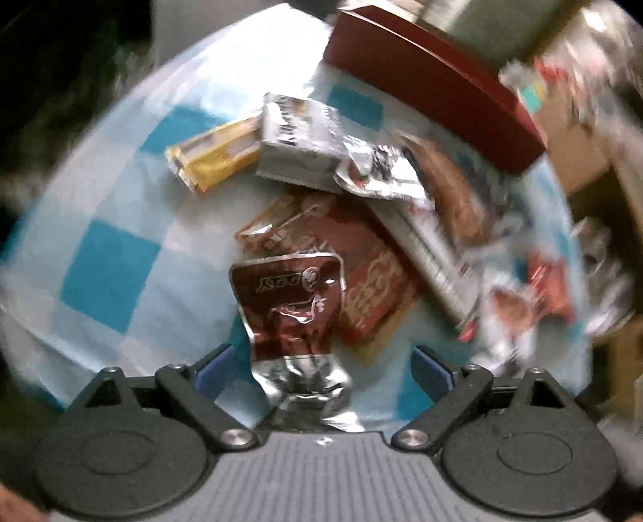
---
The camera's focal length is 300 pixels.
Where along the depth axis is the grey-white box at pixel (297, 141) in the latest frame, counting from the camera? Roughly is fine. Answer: 7 inches.
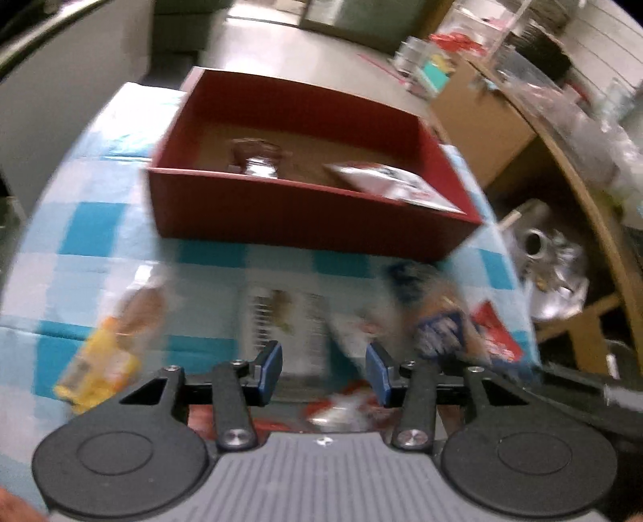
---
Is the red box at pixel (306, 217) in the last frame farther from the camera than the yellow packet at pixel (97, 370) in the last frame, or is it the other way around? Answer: The red box.
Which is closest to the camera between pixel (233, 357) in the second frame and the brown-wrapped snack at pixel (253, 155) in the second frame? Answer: Pixel (233, 357) in the second frame.
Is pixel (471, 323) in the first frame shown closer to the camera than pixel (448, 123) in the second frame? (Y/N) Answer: Y.
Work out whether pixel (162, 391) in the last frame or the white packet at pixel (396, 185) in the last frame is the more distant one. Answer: The white packet at pixel (396, 185) in the last frame.
